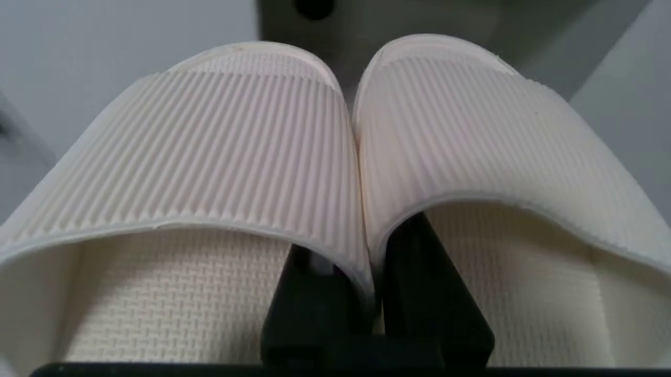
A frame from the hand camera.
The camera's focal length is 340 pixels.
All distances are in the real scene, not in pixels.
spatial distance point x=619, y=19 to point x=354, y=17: 18.2 cm.
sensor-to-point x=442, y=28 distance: 25.0 cm.
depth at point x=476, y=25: 24.8 cm.
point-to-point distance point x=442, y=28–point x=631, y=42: 13.3 cm.
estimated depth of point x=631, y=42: 23.8 cm.
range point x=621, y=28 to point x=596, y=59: 2.3 cm.
